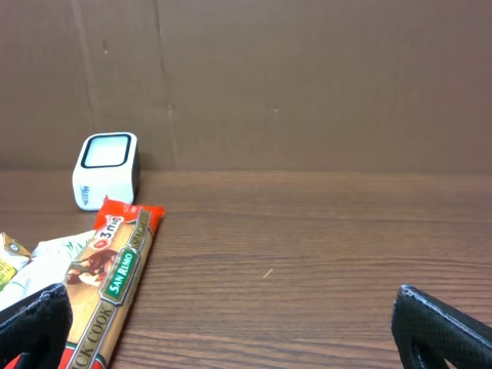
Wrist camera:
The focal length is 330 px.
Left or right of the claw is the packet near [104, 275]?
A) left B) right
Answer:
A
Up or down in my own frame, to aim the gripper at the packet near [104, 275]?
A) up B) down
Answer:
B
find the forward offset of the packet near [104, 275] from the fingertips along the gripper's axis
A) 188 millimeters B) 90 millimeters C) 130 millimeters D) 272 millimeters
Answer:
A
